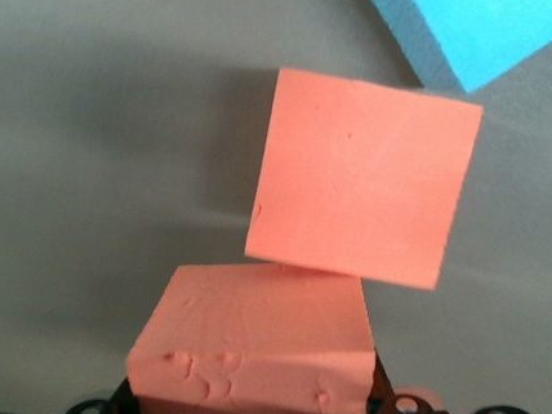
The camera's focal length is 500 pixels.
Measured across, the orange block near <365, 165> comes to 5.9 centimetres.
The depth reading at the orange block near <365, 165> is 15.0 centimetres.
